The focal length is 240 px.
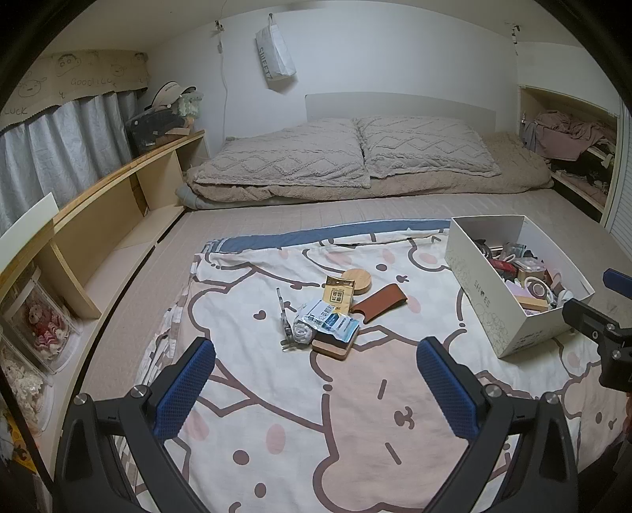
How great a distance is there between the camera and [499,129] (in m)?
0.980

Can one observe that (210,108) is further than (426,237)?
Yes

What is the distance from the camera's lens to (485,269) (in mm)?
358

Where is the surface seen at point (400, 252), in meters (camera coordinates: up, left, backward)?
(0.044, -0.211, -0.562)

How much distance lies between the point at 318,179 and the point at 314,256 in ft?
1.360

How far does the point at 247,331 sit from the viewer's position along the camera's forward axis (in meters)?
0.435

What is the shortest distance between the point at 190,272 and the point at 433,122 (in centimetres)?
117.7

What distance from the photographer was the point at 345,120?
0.969 metres

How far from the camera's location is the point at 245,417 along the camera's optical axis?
0.982ft

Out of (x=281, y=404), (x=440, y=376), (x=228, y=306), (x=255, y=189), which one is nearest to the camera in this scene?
(x=440, y=376)

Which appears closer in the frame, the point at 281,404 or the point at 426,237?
the point at 281,404

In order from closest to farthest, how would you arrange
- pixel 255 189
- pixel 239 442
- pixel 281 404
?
pixel 239 442
pixel 281 404
pixel 255 189

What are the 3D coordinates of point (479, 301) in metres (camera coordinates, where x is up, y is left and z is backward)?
(-0.060, -0.321, -0.389)

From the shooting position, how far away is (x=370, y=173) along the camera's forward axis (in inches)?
34.17

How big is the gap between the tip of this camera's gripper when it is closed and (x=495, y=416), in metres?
0.100

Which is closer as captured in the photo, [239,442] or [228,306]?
[239,442]

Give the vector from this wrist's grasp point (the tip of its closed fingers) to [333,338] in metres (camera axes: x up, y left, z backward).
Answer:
(-0.080, -0.034, -0.267)

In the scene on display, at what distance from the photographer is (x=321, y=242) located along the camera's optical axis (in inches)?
24.13

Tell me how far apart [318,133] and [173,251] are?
756mm

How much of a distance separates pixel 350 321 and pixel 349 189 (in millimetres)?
602

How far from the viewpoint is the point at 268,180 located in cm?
86.7

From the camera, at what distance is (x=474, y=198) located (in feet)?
2.645

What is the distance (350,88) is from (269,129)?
0.468 m

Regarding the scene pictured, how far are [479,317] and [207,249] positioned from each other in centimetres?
70.5

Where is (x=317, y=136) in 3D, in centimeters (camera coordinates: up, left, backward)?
(57.3, -1.6, -92.4)

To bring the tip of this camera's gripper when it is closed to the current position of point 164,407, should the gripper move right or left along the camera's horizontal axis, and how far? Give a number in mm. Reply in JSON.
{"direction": "left", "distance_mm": 50}

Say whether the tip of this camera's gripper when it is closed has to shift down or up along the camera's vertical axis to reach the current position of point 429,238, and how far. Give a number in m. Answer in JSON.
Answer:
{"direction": "up", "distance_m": 0.118}
